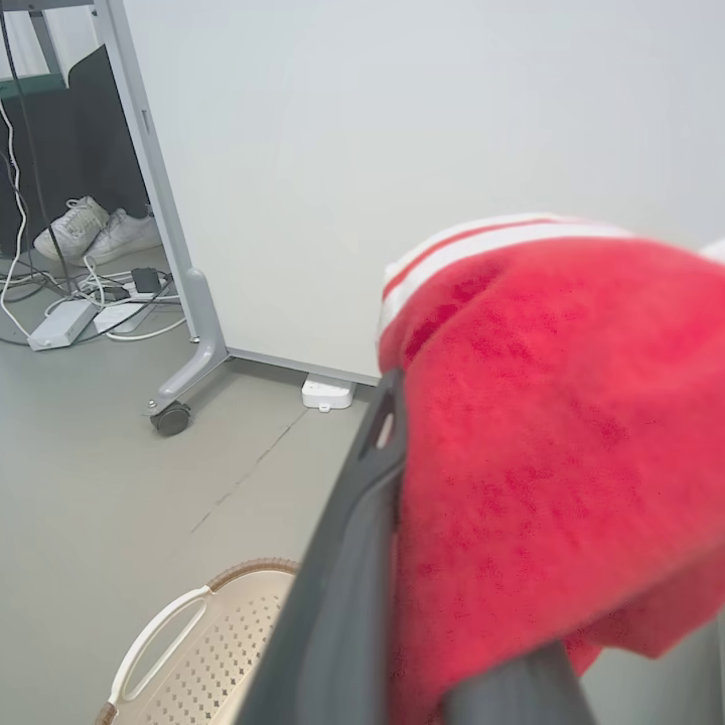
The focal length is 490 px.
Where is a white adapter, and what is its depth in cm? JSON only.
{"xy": [71, 315], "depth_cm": 120.2}
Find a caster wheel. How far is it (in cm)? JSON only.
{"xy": [169, 421], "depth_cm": 88.3}
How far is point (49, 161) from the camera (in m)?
1.487
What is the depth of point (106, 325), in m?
1.211
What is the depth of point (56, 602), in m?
0.631
